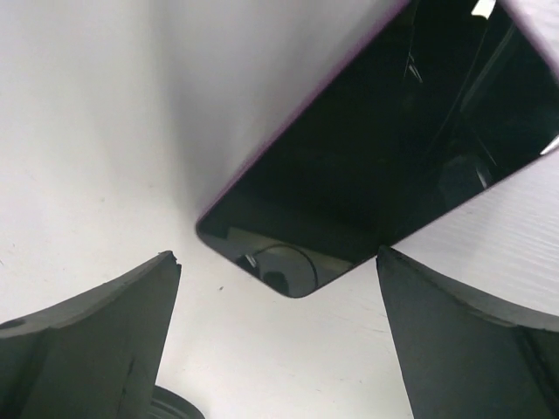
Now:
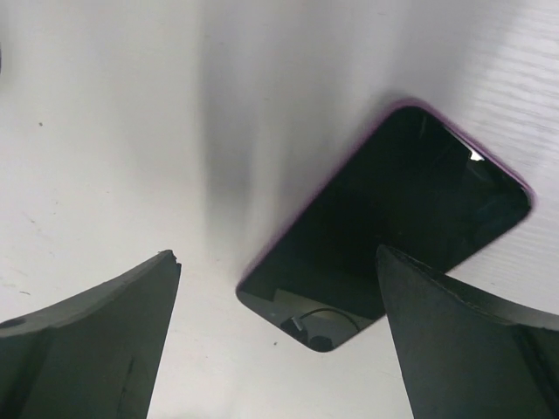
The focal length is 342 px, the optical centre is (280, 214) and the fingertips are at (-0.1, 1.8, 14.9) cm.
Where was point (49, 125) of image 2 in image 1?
out of view
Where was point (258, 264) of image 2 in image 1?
[217, 202]
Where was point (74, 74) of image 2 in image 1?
out of view
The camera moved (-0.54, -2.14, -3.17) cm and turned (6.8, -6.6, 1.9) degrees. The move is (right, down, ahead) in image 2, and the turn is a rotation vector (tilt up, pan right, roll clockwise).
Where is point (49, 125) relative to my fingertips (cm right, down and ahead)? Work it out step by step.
In image 1: out of view, so can't triangulate
Estimated depth ≈ 19.2 cm
Right of the camera ≈ -13.2 cm
Down from the camera ≈ -5.1 cm
From the fingertips = (right, down, depth) - fingertips = (-13.2, -5.1, 19.2) - (-0.1, 1.8, 14.9) = (-13.1, -6.9, 4.3) cm
Between the fingers? no
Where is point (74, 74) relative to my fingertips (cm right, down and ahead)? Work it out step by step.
In image 1: out of view, so can't triangulate
Estimated depth ≈ 16.9 cm
Right of the camera = (x - centre x) × depth / focal length = (74 - 280) × 16.9 / 342 = -10.2 cm
Down from the camera = (y - centre y) × depth / focal length = (74 - 214) × 16.9 / 342 = -6.9 cm
From the fingertips = (right, down, depth) - fingertips = (-10.2, -6.9, 16.9) - (-0.1, 1.8, 14.9) = (-10.1, -8.7, 2.0) cm
Between the fingers? no
